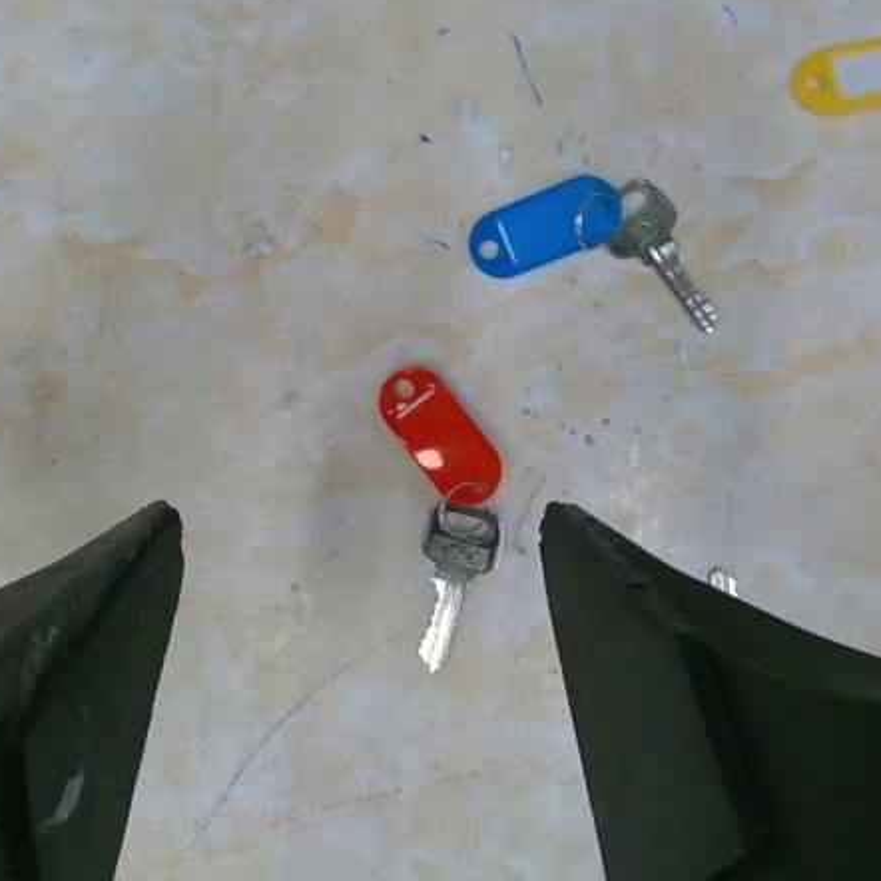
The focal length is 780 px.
> In the camera image, which way should you move to go from the red-tagged key at [423, 413] toward the yellow key at [868, 74], left or right?
right
> Seen through the front of a slide of this image, which side holds the small key at [640, 238], left or right?
right
> If the photo were rotated 90 degrees counterclockwise, would the red-tagged key at [423, 413] appear above or below the small key at [640, 238]?
below
> If the image were flipped so that up becomes down, which side of the yellow key at [868, 74] would the blue key at [571, 218] be on, right or left?
left
> Quick one, camera's view: which side of the blue key at [571, 218] is closer to the gripper, right or left?
left
